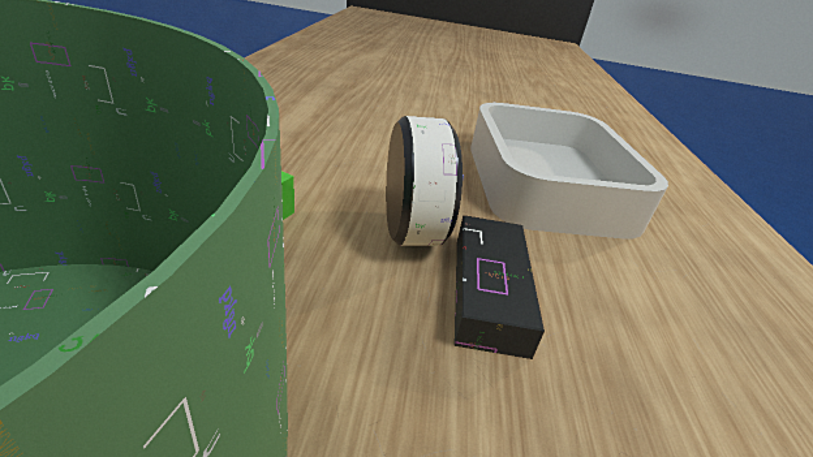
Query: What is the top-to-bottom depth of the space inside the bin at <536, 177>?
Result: 4 cm
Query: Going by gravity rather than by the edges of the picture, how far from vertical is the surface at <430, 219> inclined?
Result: 2 degrees
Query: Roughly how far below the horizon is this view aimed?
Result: 35 degrees
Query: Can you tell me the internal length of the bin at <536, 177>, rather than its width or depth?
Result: 15 cm
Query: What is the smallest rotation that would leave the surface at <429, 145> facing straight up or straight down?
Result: 30 degrees
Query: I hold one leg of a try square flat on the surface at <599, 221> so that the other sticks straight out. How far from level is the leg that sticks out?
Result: 0 degrees
